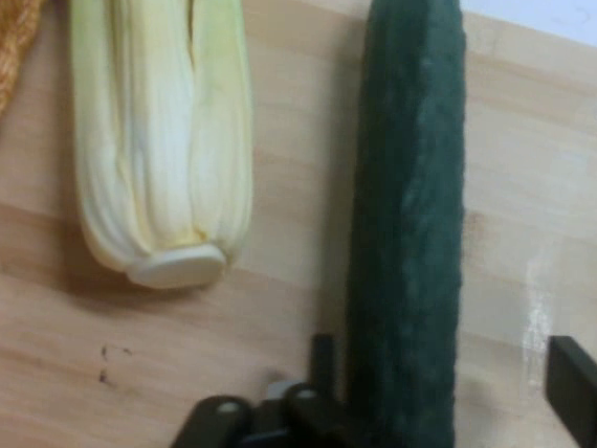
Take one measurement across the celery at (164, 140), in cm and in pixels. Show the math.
Real span ≈ 5.6 cm
Opposite edges: (73, 145), (251, 137)
Span in the image = √((251 − 73)² + (145 − 137)²) = 178 px
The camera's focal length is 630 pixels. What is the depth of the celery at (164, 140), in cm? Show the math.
Distance from the camera = focal length × real span ÷ span in the image = 630 × 5.6 ÷ 178 = 19.8 cm
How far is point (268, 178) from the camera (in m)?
0.240
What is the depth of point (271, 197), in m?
0.238
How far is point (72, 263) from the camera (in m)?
0.222
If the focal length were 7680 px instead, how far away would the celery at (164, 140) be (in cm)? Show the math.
Distance from the camera = focal length × real span ÷ span in the image = 7680 × 5.6 ÷ 178 = 241.6 cm
